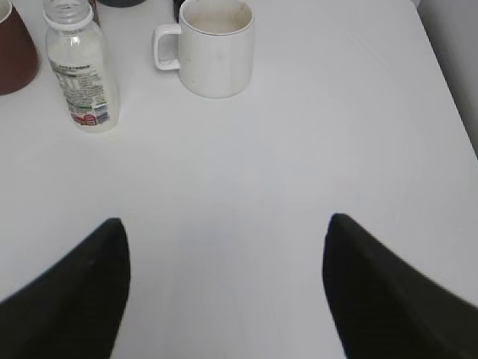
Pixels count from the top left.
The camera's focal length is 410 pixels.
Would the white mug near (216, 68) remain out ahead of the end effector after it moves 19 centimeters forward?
yes

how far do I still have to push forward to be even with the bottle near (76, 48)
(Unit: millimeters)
about 273 millimeters

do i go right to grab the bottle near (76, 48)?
no

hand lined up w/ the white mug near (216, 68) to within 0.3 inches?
no

